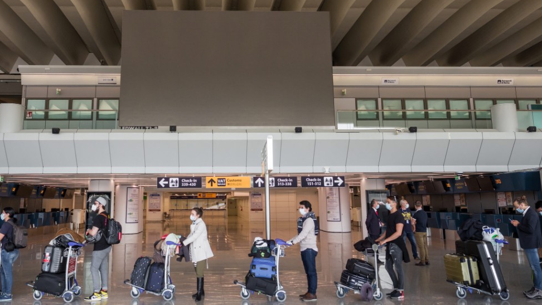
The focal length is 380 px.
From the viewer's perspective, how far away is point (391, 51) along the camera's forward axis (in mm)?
20023

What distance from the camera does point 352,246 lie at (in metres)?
14.6

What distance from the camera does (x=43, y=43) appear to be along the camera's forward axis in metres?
19.9

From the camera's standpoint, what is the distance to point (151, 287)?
6.79m

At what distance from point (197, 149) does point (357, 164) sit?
6.66 m

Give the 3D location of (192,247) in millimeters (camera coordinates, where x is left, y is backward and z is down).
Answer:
(1414, -6886, 1722)

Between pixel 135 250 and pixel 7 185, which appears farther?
pixel 7 185

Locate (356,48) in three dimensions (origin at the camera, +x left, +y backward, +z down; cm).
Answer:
(-434, -1940, -526)

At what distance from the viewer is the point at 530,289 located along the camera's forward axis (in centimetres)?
703

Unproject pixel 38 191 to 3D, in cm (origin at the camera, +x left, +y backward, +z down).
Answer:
(1517, -2484, 255)

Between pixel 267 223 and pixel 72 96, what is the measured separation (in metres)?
15.7

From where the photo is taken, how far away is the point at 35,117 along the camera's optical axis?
586 inches

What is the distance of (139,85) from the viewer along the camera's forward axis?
15.1 m

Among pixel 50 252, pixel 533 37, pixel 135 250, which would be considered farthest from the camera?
pixel 533 37

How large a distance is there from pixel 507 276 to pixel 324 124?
826 cm

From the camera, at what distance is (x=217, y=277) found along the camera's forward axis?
872 cm

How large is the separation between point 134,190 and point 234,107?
1043 centimetres

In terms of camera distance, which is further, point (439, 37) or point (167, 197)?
point (167, 197)

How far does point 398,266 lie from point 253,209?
1034 inches

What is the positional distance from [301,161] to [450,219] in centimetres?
866

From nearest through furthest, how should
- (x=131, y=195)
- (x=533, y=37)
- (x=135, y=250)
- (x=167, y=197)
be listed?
(x=135, y=250)
(x=533, y=37)
(x=131, y=195)
(x=167, y=197)

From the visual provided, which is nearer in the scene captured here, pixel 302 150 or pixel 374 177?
pixel 302 150

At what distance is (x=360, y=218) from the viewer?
82.4ft
